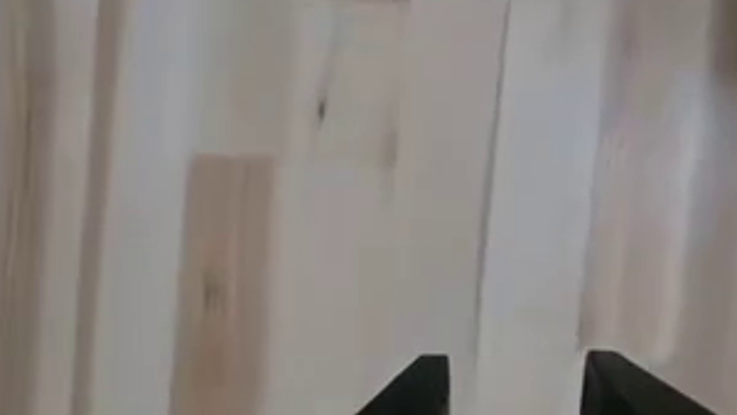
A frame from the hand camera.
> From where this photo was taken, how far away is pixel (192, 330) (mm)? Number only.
365
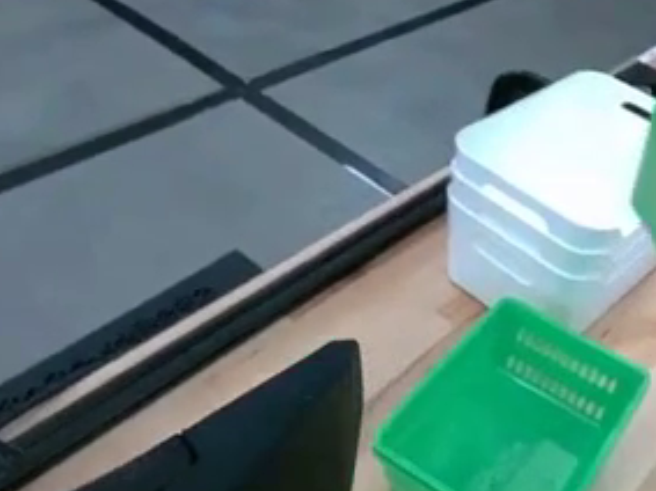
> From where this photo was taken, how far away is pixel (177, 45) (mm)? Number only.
2565
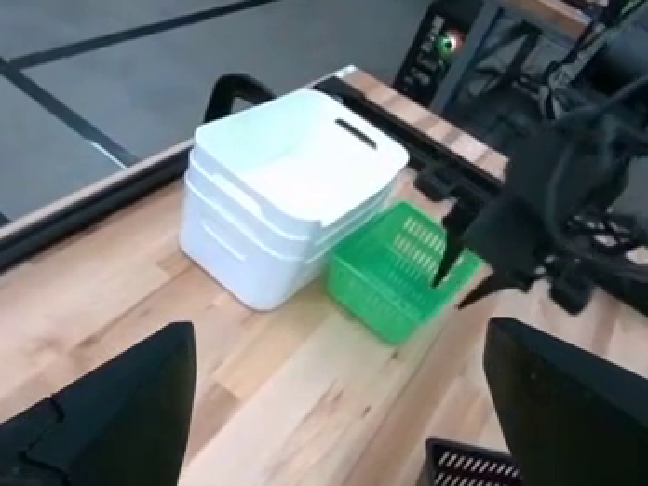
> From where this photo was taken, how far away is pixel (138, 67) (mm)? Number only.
2360
